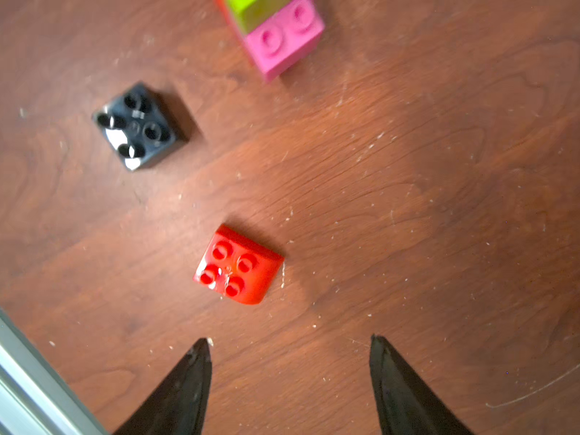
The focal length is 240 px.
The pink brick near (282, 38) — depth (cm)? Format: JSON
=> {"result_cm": 10.6}
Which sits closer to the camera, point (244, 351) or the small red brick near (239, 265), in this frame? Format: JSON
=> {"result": "small red brick near (239, 265)"}
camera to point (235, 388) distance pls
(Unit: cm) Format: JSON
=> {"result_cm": 19.4}
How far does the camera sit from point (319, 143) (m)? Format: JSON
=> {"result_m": 0.154}
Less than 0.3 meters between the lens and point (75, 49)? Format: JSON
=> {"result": true}
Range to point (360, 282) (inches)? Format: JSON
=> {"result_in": 7.0}
